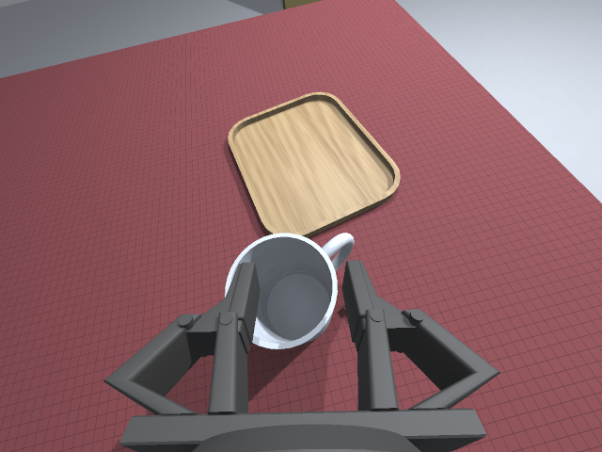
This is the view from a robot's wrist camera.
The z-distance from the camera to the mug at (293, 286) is 24 cm.
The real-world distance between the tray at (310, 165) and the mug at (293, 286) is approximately 17 cm.
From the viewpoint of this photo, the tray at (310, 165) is 32 cm away.
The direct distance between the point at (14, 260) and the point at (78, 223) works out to 9 cm.
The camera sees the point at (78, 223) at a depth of 32 cm.
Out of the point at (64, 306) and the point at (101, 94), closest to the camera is the point at (64, 306).
